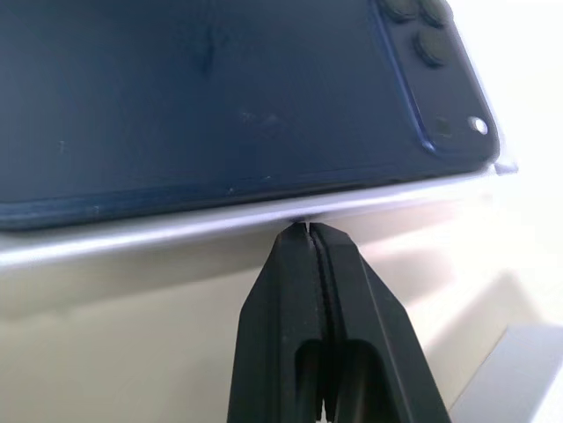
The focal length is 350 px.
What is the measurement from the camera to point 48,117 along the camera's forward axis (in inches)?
2.85

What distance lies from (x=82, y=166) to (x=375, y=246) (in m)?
0.102

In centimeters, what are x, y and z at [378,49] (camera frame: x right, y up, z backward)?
(3.4, 5.5, -11.7)

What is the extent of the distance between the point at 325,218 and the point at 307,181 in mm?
26

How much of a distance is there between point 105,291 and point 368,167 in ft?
0.261

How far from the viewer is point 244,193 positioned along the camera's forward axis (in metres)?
0.082

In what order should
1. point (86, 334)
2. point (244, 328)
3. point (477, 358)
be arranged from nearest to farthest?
point (244, 328) < point (86, 334) < point (477, 358)

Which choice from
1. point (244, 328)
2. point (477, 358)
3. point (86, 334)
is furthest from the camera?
point (477, 358)

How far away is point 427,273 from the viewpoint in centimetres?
14.1

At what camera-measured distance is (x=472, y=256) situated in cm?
15.4

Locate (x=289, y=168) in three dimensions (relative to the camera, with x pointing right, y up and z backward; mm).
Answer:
(3, 11, -87)

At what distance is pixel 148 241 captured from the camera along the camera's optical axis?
0.086 meters

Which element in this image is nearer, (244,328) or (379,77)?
(244,328)

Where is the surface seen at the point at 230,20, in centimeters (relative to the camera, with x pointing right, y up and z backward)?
(-1.3, 5.3, -9.6)

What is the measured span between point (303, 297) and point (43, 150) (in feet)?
0.196

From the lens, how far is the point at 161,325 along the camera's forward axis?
0.093 metres

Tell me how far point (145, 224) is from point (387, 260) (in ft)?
0.307

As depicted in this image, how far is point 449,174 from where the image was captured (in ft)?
0.379

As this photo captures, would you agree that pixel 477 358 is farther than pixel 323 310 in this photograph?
Yes

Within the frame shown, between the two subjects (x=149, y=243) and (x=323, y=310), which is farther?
(x=149, y=243)

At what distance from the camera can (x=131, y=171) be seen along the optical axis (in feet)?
0.242

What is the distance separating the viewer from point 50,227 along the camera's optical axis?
68mm

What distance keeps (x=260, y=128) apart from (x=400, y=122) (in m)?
0.050
